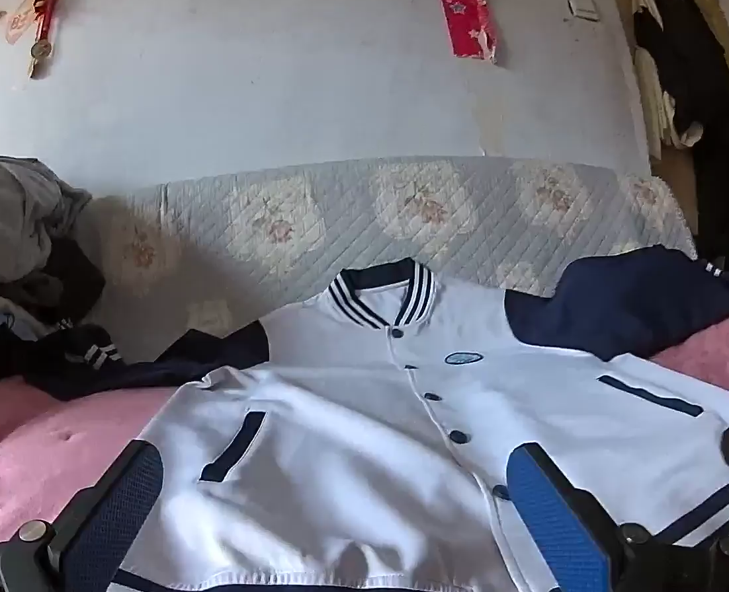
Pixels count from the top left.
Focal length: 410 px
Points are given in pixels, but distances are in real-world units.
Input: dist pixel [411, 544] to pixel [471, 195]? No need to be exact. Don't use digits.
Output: twenty-eight inches
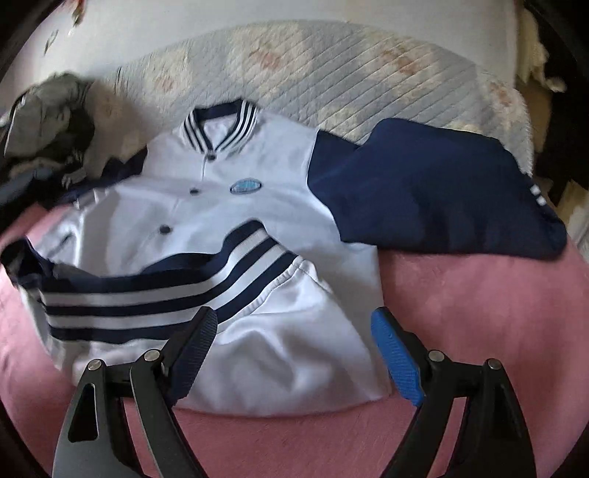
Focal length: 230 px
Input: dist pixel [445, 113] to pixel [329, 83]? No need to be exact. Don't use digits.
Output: ten inches
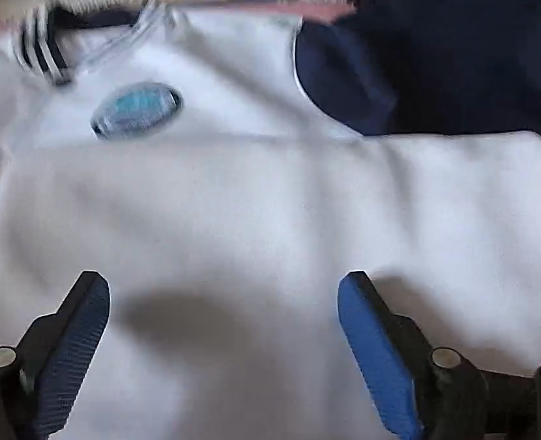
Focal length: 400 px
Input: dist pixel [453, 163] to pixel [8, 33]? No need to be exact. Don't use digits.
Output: nineteen inches
